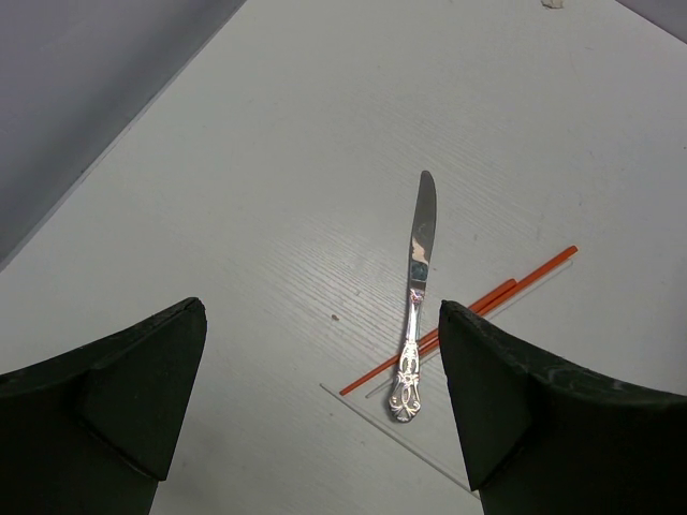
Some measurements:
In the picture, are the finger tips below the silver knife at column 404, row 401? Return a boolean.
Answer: false
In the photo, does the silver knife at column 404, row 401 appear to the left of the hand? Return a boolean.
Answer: false
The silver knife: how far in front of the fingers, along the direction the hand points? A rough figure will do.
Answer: 5 cm
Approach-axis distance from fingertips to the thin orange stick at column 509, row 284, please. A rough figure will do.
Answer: 15 cm
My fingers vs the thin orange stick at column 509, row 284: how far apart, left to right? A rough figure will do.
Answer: right by 16 cm
